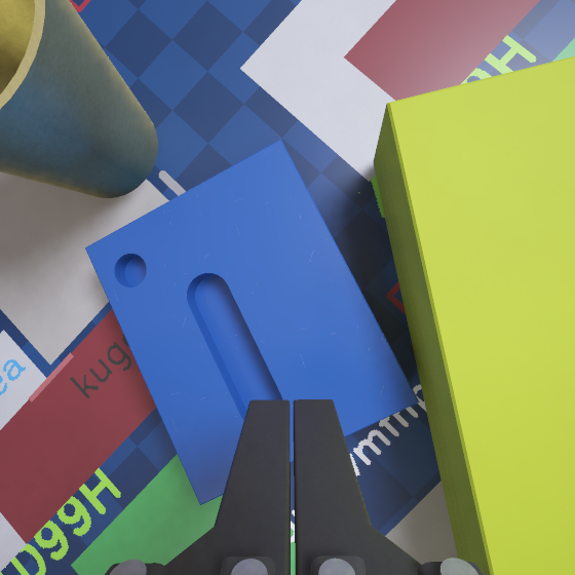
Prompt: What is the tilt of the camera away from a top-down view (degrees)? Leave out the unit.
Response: 8

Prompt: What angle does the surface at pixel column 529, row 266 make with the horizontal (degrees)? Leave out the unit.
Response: 0

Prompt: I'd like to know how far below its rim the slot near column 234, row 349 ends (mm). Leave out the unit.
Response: 9

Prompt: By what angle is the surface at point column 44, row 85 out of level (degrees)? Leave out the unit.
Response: 83

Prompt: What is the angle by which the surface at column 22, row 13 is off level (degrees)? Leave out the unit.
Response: 83

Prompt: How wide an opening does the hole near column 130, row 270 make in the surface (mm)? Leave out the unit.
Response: 14

